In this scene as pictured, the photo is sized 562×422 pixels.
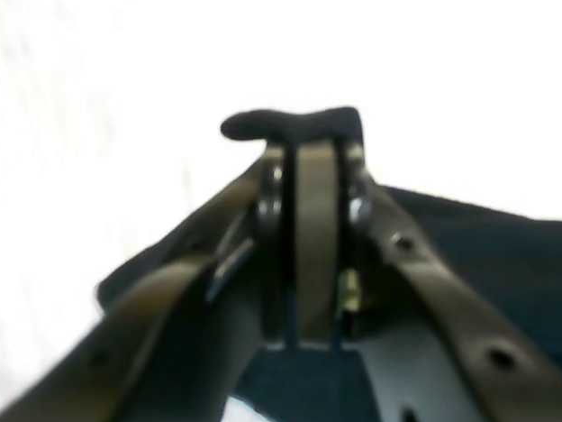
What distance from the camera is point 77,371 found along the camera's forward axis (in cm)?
6.3

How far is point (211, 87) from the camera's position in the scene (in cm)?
36.7

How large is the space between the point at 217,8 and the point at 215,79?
6.3 cm

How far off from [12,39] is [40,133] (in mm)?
81

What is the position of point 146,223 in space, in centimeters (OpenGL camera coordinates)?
(-9.1, -0.8, -34.0)

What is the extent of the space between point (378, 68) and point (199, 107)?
0.466 feet

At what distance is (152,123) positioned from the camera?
0.36 m

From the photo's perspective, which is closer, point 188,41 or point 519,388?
point 519,388

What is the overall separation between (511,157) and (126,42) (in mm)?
305

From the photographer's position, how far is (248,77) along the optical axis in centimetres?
37.1

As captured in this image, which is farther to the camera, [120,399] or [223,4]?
[223,4]

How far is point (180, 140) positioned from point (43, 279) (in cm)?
12.9

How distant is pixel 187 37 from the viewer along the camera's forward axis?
14.83 inches

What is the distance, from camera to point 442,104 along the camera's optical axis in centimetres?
37.3

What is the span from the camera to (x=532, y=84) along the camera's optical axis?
381 mm

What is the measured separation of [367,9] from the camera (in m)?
0.39

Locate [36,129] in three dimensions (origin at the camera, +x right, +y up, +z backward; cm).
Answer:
(-17.2, 5.8, -35.3)

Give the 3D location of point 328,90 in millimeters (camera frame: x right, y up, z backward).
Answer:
(37, 92, -371)

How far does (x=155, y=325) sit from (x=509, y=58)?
1.320 feet

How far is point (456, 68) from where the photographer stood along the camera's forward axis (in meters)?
0.38

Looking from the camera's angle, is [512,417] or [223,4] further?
[223,4]
